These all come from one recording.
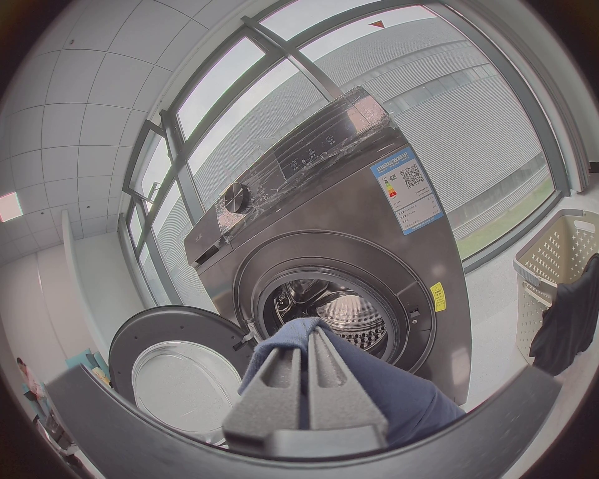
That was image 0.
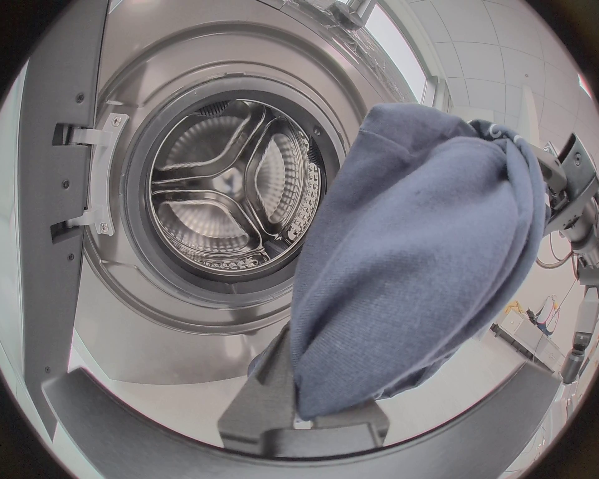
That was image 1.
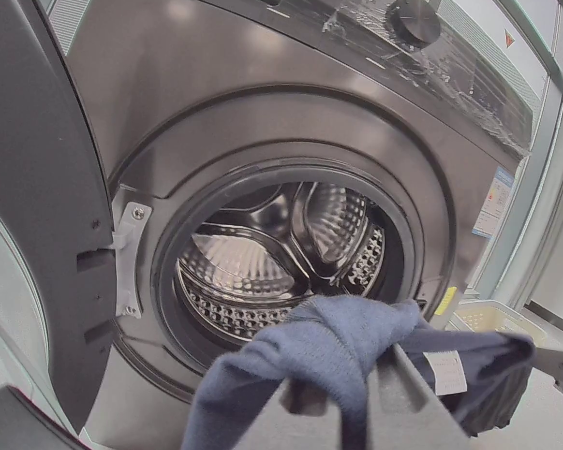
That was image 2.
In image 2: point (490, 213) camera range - 30.1 centimetres
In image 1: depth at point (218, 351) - 26.5 centimetres
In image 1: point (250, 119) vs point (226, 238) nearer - Point (250, 119)
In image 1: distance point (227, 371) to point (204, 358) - 10.4 centimetres
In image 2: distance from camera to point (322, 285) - 65.4 centimetres
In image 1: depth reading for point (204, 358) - 25.3 centimetres
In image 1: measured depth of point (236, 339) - 27.2 centimetres
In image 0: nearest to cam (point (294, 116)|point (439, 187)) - Point (439, 187)
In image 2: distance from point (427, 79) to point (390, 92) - 4.9 centimetres
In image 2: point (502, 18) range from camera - 81.6 centimetres
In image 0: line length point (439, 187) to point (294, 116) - 107.1 centimetres
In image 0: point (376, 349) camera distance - 32.6 centimetres
